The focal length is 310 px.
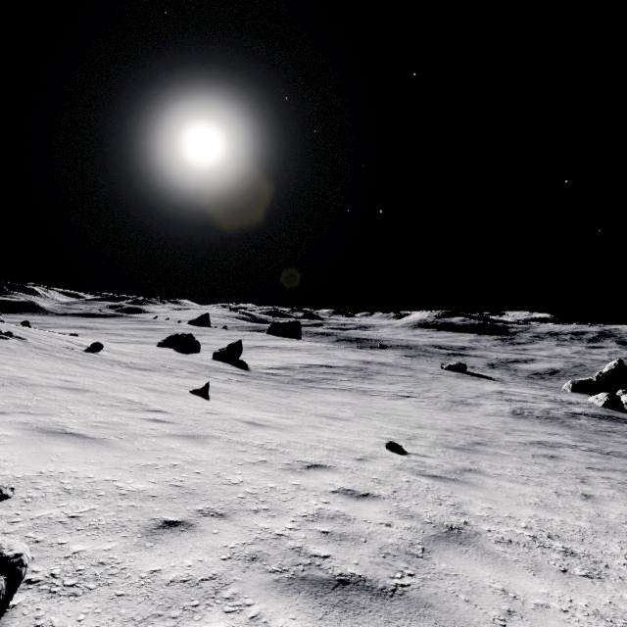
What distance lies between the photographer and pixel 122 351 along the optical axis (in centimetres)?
2145

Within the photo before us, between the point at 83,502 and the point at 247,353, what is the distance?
39.8 metres

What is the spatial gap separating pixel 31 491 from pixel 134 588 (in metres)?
1.52

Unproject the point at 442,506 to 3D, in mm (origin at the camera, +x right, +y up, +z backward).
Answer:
(1721, -2571, -4188)

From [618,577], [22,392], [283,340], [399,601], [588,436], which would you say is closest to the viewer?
[399,601]

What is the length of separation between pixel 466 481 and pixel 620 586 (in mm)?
2924

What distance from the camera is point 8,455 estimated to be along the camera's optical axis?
3154mm

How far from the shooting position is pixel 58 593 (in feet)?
5.24

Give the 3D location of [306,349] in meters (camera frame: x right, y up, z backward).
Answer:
(-1.21, -5.88, -51.56)

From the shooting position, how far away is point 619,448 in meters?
12.8

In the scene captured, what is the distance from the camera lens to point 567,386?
145 feet

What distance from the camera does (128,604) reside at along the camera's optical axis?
162 centimetres

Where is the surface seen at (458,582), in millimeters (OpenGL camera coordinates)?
(1157, -2138, -2492)

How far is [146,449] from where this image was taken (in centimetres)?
426

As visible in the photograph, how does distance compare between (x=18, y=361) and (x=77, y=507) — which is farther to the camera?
(x=18, y=361)

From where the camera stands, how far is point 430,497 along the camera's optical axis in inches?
176

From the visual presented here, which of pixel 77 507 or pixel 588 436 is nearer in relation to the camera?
pixel 77 507

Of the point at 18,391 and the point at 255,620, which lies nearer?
the point at 255,620

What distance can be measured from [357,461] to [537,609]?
3.58 m

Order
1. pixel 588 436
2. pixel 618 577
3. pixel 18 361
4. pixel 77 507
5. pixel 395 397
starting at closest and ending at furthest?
pixel 77 507
pixel 618 577
pixel 18 361
pixel 588 436
pixel 395 397

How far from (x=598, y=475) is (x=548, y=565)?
774cm

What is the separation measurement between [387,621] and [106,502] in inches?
90.8

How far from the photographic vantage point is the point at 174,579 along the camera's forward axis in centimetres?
187
